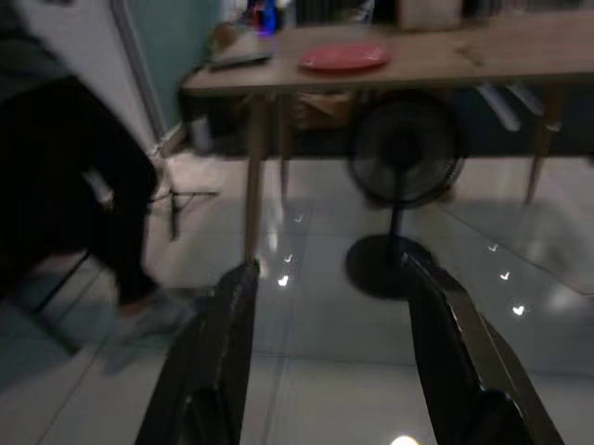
1. Which is closer to where the photo was taken from, the surface at <351, 409> or the surface at <401, 168>?
The surface at <351, 409>.
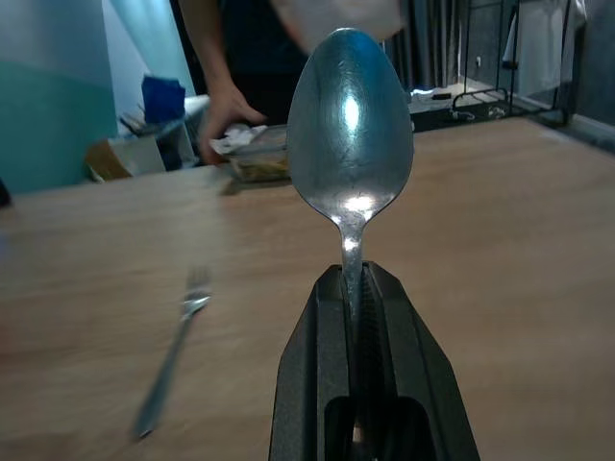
2. Which is closer to where the photo was taken from, the surface at <457, 305> or the surface at <260, 216>?
The surface at <457, 305>.
